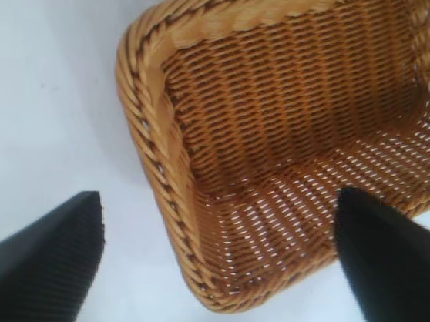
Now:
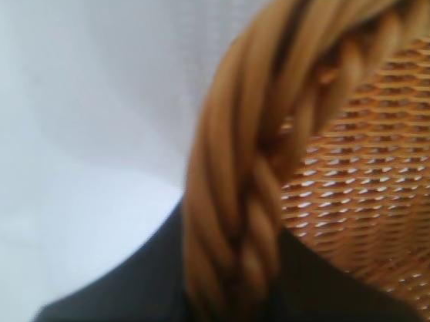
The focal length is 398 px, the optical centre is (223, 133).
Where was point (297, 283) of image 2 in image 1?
on the gripper
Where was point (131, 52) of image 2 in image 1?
hidden
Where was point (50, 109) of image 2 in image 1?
[100, 97]
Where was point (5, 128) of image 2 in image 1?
[72, 112]
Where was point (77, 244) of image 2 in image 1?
[121, 199]
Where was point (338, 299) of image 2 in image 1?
on the gripper
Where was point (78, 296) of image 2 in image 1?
on the gripper
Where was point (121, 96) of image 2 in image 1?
hidden
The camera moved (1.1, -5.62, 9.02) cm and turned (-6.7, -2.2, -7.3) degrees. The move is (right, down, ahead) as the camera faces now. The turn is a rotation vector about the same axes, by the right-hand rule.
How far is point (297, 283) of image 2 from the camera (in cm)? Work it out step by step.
Same point in image 1: it moves with the camera, so can't triangulate
Estimated depth ≈ 6.7 cm
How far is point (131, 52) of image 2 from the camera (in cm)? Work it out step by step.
Same point in image 1: hidden, so can't triangulate
Estimated depth ≈ 18.3 cm
